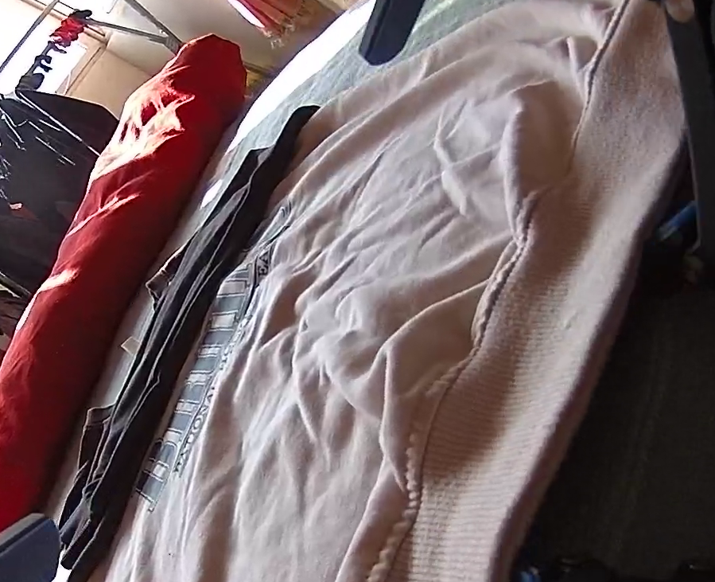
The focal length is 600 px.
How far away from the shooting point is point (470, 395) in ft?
0.515

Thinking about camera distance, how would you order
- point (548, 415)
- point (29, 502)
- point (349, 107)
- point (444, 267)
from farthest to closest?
point (29, 502) → point (349, 107) → point (444, 267) → point (548, 415)

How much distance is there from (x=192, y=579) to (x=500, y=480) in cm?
16.7

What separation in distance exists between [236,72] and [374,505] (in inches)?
40.40

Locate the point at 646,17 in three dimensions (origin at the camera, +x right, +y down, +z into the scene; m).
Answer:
(0.116, -0.109, 0.195)

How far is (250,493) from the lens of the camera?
243 mm

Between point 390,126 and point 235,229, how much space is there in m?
0.158

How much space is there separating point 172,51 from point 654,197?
2.724 meters

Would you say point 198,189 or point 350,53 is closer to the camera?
point 350,53

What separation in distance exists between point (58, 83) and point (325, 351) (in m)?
2.790

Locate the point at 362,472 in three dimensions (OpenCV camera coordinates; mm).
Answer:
(2, 59, 190)

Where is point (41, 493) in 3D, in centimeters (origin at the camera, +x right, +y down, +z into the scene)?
(-43.3, 27.3, 70.2)

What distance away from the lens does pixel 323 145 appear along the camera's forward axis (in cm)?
42.5

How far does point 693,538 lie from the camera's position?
0.114 meters

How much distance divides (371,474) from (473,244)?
9.2 centimetres

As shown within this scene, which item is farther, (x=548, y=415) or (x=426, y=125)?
(x=426, y=125)

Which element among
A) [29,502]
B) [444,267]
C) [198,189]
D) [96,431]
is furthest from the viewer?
[198,189]

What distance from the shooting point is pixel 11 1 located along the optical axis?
8.137 feet

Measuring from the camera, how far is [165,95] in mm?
1002

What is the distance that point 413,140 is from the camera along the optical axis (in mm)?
317

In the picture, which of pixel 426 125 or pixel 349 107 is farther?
pixel 349 107

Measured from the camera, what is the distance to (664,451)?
0.421 ft

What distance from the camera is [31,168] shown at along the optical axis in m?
2.066
